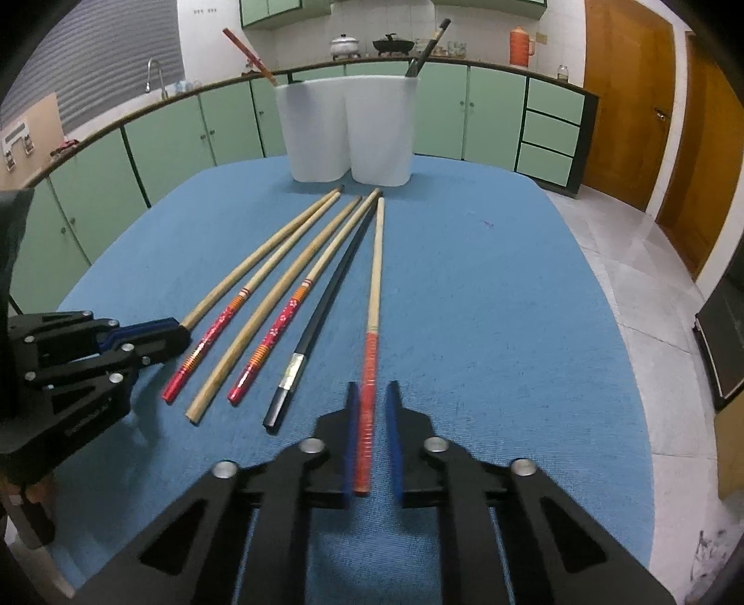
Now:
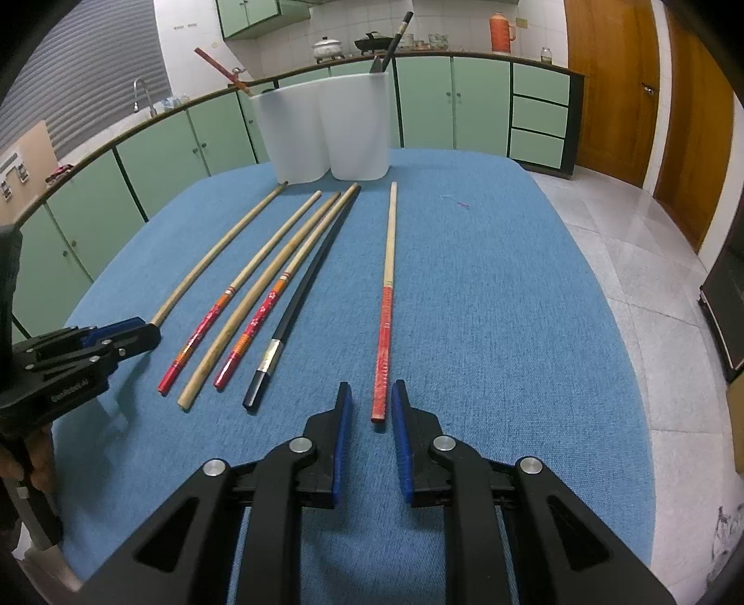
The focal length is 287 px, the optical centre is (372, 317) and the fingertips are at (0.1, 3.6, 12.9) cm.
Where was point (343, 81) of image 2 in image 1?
[373, 81]
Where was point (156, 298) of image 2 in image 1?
[159, 293]
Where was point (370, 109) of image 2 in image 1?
[399, 113]
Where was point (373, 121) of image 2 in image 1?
[400, 125]
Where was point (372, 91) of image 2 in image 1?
[403, 95]
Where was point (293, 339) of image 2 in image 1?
[316, 355]
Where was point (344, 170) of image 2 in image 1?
[365, 173]
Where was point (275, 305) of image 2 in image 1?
[296, 315]
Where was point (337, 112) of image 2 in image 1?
[364, 112]
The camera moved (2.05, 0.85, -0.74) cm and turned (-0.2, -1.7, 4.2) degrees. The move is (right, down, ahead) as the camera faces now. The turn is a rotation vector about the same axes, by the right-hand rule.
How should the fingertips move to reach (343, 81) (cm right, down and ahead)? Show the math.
In image 1: (373, 81)
Lens distortion: too large to triangulate
Estimated depth ≈ 20.1 cm
Right of the camera ≈ -2.7 cm
Down from the camera ≈ -22.2 cm
Offset = (right, down, depth) − fingertips = (-2.7, -22.2, 20.1) − (0.1, 3.6, 12.9) = (-2.8, -25.8, 7.2) cm
Would the fingertips close on that exact spot? no
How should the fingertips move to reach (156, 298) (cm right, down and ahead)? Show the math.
In image 1: (159, 293)
Lens distortion: too large to triangulate
Estimated depth ≈ 20.4 cm
Right of the camera ≈ -19.4 cm
Down from the camera ≈ -1.7 cm
Offset = (right, down, depth) − fingertips = (-19.4, -1.7, 20.4) − (0.1, 3.6, 12.9) = (-19.5, -5.3, 7.5) cm
Would the fingertips close on that exact spot? no
